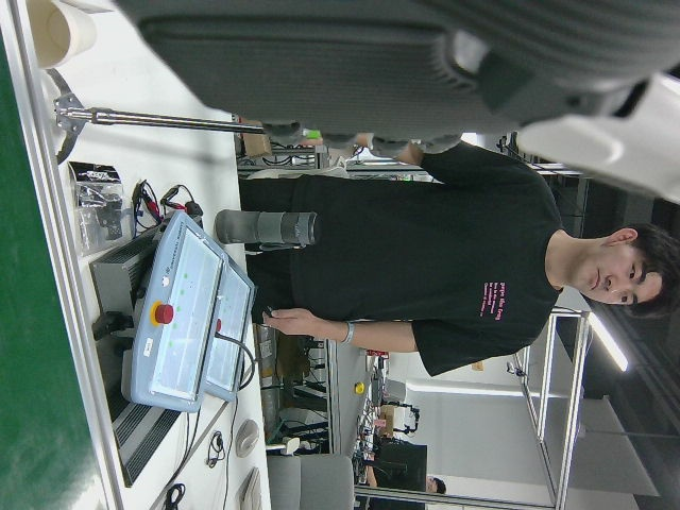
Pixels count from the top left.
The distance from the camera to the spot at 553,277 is 1083mm.
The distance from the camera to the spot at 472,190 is 1109mm.
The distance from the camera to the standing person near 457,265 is 1088mm.
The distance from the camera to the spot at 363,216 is 1124mm.
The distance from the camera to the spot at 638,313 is 1056mm.
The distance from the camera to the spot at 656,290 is 1009mm.
